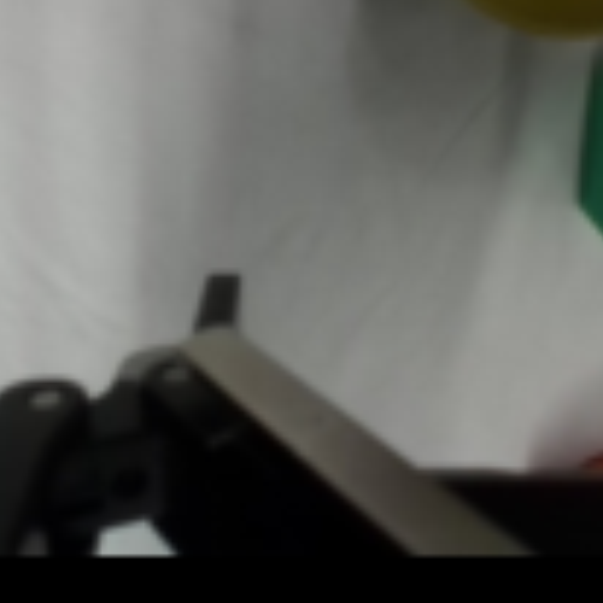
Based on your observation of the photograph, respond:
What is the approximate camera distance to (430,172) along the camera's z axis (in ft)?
0.841

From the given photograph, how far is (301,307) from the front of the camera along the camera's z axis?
0.283 meters

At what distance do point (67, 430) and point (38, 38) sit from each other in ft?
0.629

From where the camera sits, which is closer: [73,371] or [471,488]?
[471,488]

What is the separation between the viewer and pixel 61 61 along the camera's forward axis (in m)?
0.245

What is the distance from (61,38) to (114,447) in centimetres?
18.9

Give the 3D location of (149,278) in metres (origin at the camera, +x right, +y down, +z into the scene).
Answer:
(-0.060, -0.010, 0.281)

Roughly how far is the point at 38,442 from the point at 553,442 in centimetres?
25.4

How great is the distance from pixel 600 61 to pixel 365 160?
0.286ft

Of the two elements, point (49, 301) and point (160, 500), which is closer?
point (160, 500)

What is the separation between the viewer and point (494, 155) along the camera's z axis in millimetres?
252

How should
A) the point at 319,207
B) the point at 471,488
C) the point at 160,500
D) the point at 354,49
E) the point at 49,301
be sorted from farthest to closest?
the point at 49,301 → the point at 319,207 → the point at 354,49 → the point at 160,500 → the point at 471,488

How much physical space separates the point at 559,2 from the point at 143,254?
17.3 cm

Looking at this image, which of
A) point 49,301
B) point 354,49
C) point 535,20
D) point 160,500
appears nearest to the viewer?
point 160,500

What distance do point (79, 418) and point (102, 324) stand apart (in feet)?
0.640

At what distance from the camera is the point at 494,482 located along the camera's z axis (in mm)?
90

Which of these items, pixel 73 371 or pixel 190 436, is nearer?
pixel 190 436

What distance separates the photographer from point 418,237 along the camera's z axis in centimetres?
26.8

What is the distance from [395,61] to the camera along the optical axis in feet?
0.786

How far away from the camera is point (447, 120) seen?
0.812 feet

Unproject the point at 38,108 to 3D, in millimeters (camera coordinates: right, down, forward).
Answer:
(-98, -71, 253)

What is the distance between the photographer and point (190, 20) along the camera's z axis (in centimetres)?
23.7

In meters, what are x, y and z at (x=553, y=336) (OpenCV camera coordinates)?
(0.098, 0.013, 0.283)
